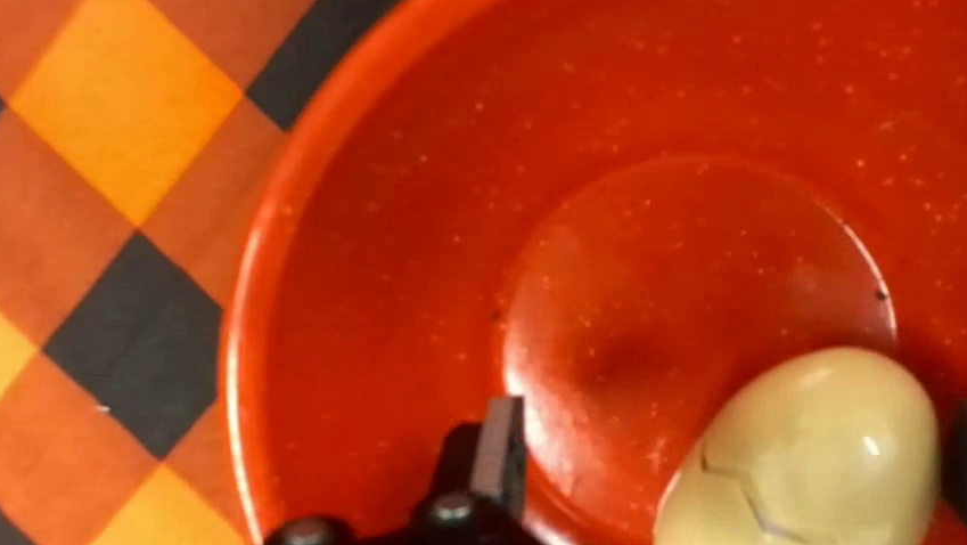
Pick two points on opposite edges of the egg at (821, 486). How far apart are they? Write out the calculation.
Real size ≈ 5.1 cm
Edges: (666, 490), (937, 484)
Apparent size = √((937 − 666)² + (490 − 484)²) = 271 px
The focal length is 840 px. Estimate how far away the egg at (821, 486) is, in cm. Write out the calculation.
Depth = focal length × real size ÷ apparent size = 840 × 5.1 ÷ 271 = 15.8 cm
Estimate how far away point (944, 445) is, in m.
0.173
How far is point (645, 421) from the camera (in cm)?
18.7
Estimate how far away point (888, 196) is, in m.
0.165
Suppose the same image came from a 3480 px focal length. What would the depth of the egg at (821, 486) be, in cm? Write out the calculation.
Depth = focal length × real size ÷ apparent size = 3480 × 5.1 ÷ 271 = 65.5 cm
